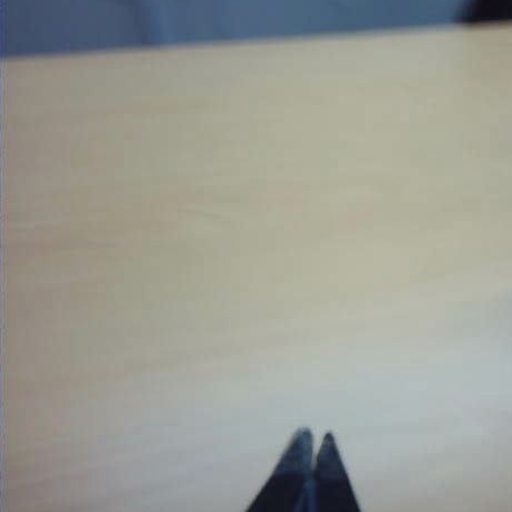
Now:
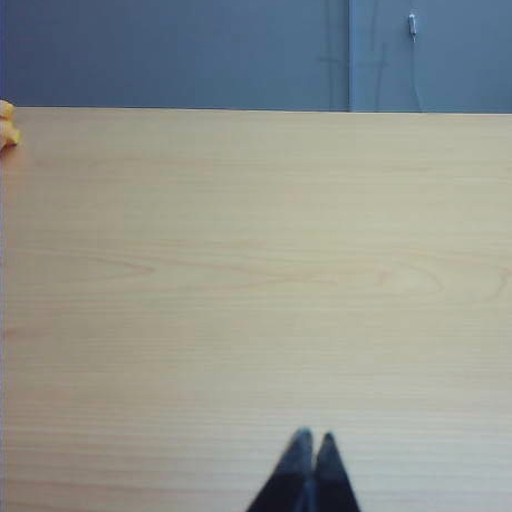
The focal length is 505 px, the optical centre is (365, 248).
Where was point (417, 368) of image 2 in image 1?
[209, 318]
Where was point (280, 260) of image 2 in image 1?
[50, 230]
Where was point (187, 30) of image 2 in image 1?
out of view
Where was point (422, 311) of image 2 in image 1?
[216, 259]
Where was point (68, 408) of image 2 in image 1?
out of view
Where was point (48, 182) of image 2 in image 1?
out of view
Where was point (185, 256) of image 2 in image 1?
out of view
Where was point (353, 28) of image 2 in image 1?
out of view
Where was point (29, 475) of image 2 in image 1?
out of view
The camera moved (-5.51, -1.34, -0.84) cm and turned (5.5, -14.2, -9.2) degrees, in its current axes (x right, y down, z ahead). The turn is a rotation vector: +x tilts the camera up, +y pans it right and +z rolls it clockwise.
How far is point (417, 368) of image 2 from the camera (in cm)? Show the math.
Match in image 1: (209, 318)
Lens distortion: small
Corrected for the turn = (209, 318) rotated by (-5.5, 14.2, 9.2) degrees = (324, 348)
Disparity in x = 324 - 417 = -93 px
Pixels from centre = 324 - 365 = -41 px
Depth = (focal length · move right - pixels from centre · move ahead) / disparity = (505 · (-5.51) - (-41) · (-0.84)) / (-93) = (-2782.55 - 34.44) / (-93) = -2816.99 / (-93) = 30.3 cm
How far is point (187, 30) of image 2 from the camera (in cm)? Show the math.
Match in image 1: out of view, so can't triangulate
Depth by eye ≈ 178.0 cm
